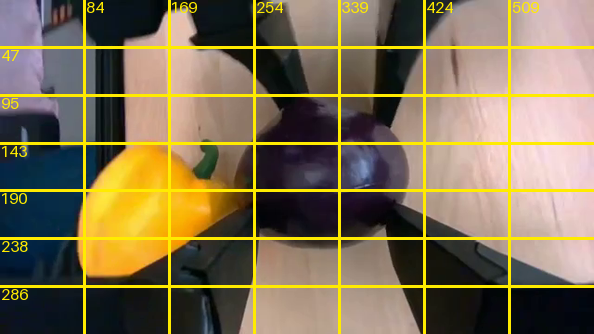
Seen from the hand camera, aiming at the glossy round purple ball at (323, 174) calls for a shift up.
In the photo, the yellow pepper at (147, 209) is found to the left of the gripper.
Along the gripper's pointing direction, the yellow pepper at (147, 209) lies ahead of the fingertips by 1.1 cm.
